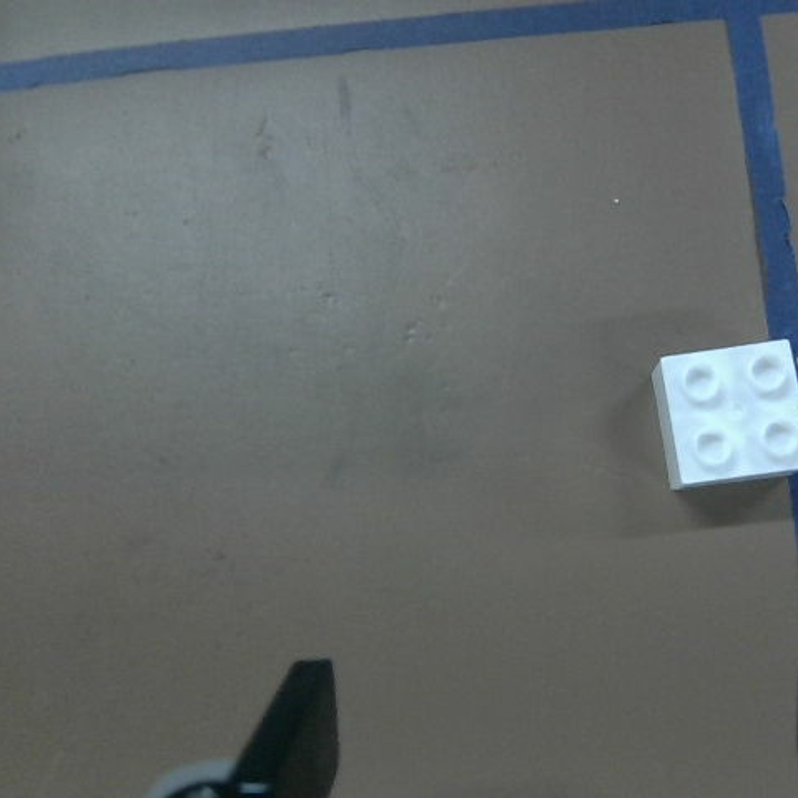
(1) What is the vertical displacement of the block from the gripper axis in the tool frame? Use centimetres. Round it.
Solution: up: 5cm
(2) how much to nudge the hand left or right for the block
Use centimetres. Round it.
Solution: right: 4cm
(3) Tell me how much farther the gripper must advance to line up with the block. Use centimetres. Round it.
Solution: 3cm
